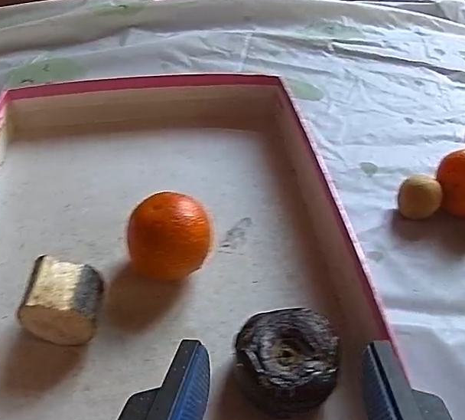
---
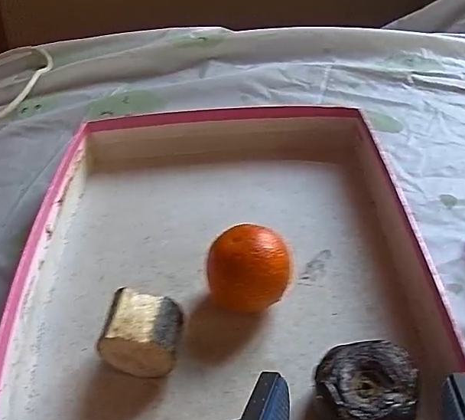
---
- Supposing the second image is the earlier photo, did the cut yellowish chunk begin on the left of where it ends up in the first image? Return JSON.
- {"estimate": "no"}
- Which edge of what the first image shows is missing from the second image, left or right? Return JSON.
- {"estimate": "right"}
